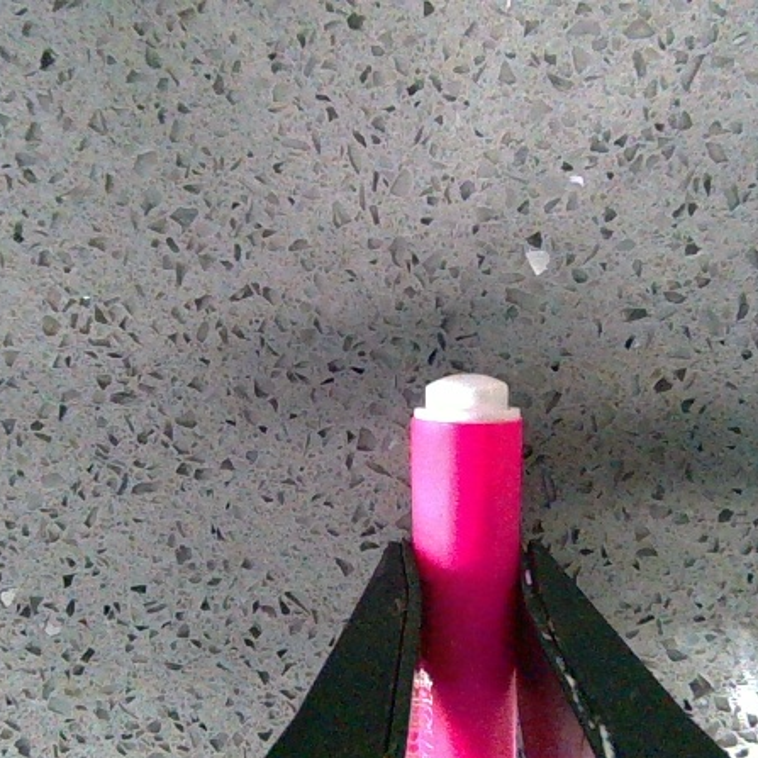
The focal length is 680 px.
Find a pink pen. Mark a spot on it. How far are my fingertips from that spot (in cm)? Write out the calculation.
Where the fingertips would meet: at (442, 566), depth ≈ 10.0 cm
Pink pen: at (465, 433), depth ≈ 8.8 cm
Forward = object depth − fingertip depth = 8.8 − 10.0 = -1.2 cm
Right of the fingertips ≈ 0.2 cm
Down from the fingertips ≈ -2.0 cm
Distance = √(forward² + right² + down²) = √((-1.2)² + 0.2² + (-2.0)²) = 2.3 cm
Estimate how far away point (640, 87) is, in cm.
10.2
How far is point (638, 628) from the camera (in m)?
0.110
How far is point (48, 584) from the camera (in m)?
0.114
